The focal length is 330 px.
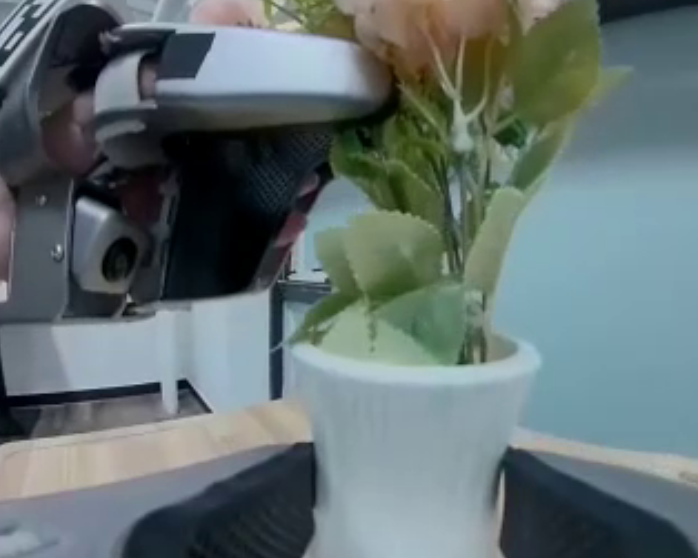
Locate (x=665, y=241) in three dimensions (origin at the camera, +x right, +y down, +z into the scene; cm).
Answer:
(70.8, -9.2, 56.3)

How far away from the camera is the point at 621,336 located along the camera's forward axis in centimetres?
63.8

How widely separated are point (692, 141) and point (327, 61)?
91.0 centimetres

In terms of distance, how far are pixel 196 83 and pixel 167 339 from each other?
2408mm

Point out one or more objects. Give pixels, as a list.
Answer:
- white vase (405, 507)

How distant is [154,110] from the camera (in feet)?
0.32

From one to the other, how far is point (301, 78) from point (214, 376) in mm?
2061

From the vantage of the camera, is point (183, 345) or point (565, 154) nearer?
point (565, 154)

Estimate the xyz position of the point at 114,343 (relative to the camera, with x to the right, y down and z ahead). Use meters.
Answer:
(-1.697, 0.447, 2.209)

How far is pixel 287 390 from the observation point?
1.84 m

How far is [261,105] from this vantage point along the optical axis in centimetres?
9.7

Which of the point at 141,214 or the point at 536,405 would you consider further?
the point at 536,405

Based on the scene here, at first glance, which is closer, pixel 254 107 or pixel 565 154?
pixel 254 107

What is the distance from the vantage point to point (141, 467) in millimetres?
387

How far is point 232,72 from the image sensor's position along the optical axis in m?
0.09

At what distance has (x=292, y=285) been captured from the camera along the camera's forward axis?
1698 millimetres

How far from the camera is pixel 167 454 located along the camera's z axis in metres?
0.43

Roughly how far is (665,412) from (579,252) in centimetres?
44.8
